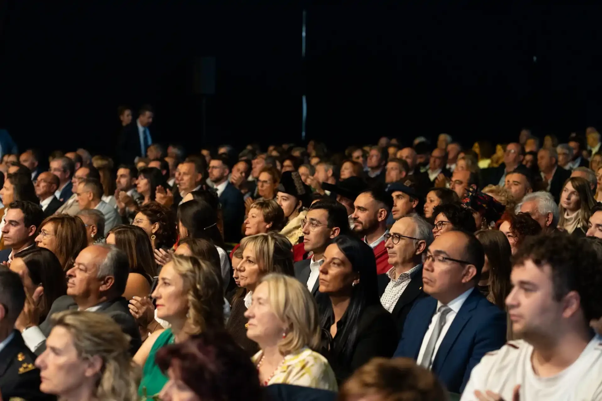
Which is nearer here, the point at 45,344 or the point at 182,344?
the point at 182,344

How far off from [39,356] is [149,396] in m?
0.52

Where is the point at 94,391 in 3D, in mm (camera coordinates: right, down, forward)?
(-683, 632, 2980)

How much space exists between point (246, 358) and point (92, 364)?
2.56ft

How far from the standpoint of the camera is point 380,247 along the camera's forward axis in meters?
5.65

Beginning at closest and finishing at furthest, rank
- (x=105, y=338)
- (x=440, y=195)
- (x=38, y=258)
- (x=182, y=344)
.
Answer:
1. (x=182, y=344)
2. (x=105, y=338)
3. (x=38, y=258)
4. (x=440, y=195)

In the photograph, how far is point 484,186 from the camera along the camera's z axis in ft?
33.4

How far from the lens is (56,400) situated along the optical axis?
338 centimetres

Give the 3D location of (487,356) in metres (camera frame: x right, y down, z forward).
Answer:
(0.56, 0.47, 2.69)

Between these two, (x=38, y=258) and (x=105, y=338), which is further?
(x=38, y=258)

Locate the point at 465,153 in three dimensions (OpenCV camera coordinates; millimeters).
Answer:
(1947, -560, 10680)

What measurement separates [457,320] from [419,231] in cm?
134

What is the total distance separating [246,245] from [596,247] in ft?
5.75

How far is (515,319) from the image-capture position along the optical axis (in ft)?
8.30

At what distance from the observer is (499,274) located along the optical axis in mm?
4496

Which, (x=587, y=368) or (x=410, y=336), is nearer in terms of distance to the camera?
(x=587, y=368)

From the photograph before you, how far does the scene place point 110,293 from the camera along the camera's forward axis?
4289mm

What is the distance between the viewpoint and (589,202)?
6617 mm

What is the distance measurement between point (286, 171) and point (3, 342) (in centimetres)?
395

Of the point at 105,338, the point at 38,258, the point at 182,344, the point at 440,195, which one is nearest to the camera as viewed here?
the point at 182,344

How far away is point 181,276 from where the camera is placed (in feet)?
12.4

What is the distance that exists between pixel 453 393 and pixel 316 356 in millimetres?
508

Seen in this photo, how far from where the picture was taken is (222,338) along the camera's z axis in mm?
2451
